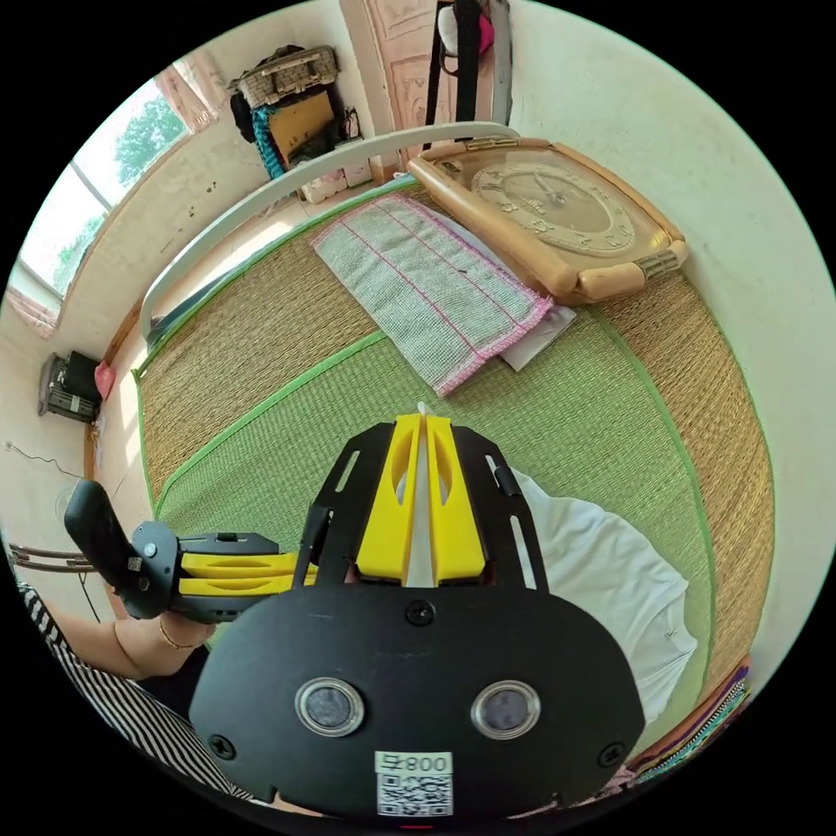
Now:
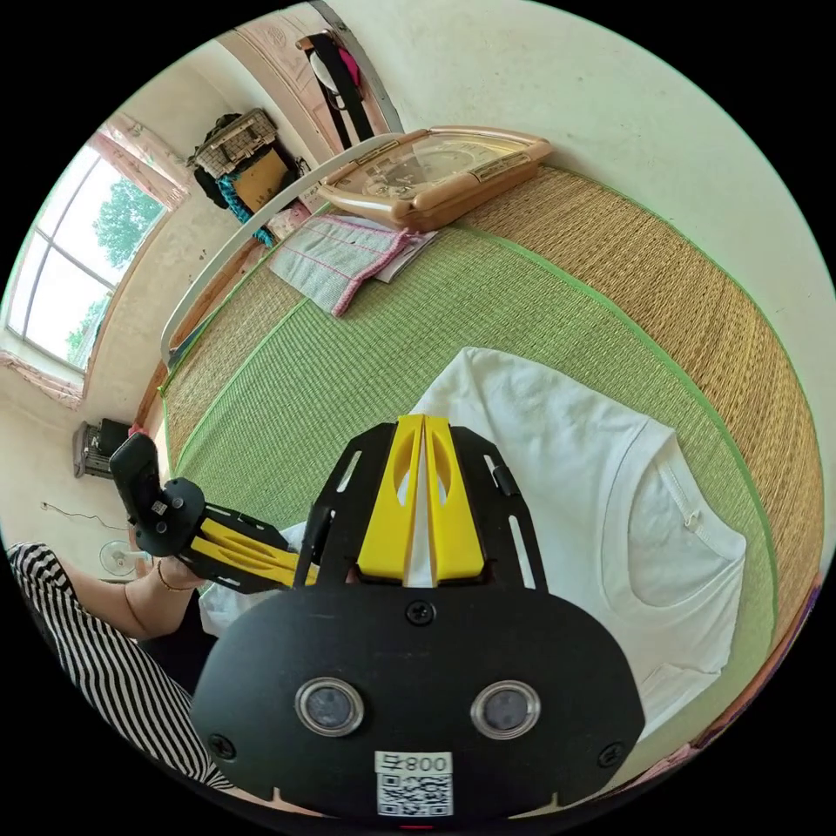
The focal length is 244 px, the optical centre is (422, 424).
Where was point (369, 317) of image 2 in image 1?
[487, 415]
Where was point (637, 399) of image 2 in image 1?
[677, 556]
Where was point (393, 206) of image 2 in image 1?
[555, 269]
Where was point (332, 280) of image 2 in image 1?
[440, 334]
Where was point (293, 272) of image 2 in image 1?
[358, 275]
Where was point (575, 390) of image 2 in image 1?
[649, 552]
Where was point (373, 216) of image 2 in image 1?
[508, 253]
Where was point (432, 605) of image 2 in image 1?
on the gripper
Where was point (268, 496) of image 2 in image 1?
hidden
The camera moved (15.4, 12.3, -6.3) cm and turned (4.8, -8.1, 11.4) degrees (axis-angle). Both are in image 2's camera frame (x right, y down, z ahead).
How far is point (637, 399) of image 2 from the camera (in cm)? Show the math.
Same point in image 1: (677, 556)
Lens distortion: too large to triangulate
Depth ≈ 16.7 cm
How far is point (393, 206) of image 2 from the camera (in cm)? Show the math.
Same point in image 1: (555, 269)
Lens distortion: too large to triangulate
Depth ≈ 23.5 cm
